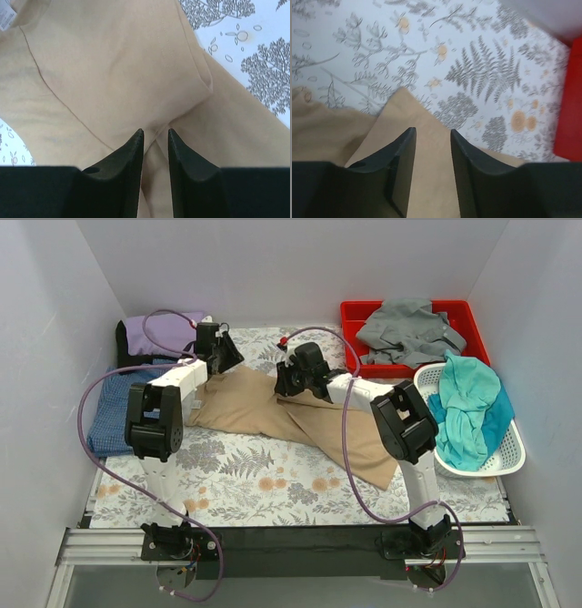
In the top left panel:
The small white label located at column 3, row 14 sits on which side of the fingers, left or right? Answer in a sentence. Answer: For alignment with the small white label located at column 3, row 14, the direction of travel is left.
Compute the distance along the gripper's forward axis from the finger tips to the small white label located at column 3, row 14. Answer in cm. No need to be exact. Answer in a sentence. Answer: The axial distance from the jaws to the small white label located at column 3, row 14 is 19 cm.
